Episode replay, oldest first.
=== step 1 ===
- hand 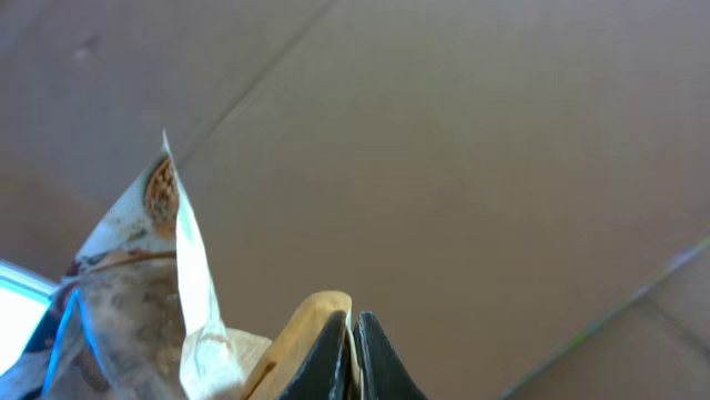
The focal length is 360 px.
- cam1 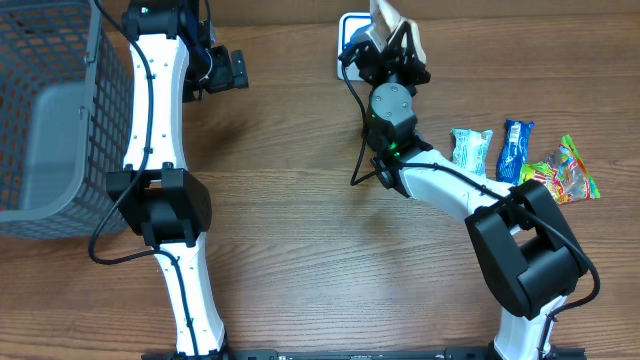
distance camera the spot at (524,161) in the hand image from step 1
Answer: approximately 40.5 cm
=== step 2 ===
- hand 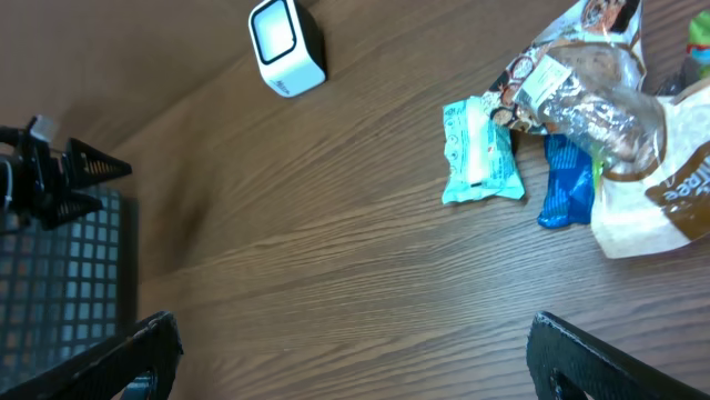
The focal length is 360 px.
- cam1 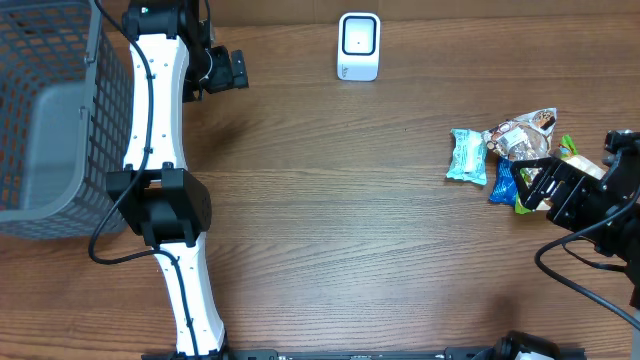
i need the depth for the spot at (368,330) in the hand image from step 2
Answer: approximately 42.5 cm
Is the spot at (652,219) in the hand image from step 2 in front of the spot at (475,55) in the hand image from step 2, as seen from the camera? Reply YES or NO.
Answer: YES
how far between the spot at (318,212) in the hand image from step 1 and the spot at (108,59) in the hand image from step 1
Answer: approximately 21.2 cm
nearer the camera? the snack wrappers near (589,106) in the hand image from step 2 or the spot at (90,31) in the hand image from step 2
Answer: the snack wrappers near (589,106) in the hand image from step 2
